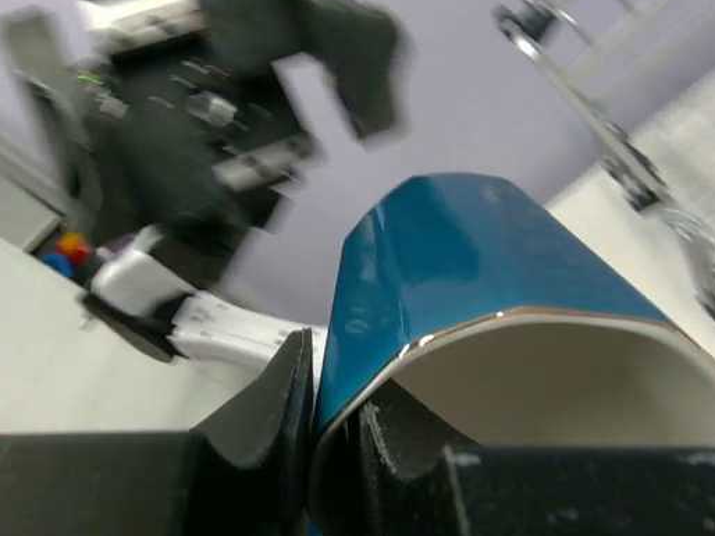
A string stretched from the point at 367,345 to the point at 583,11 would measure 615 mm.
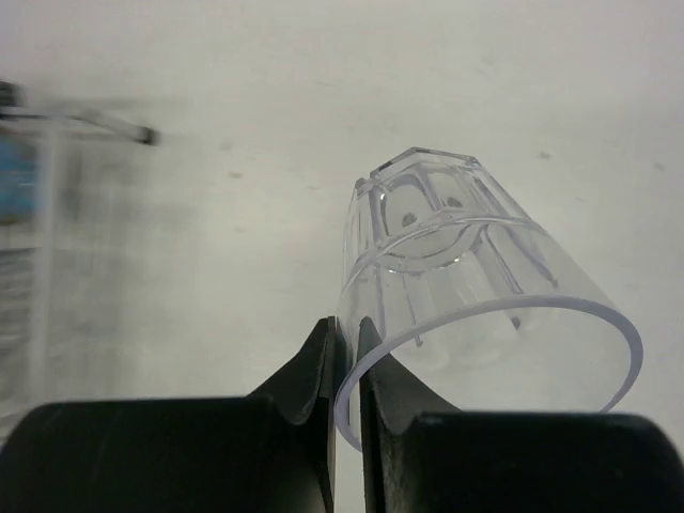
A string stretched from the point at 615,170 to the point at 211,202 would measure 317 mm.
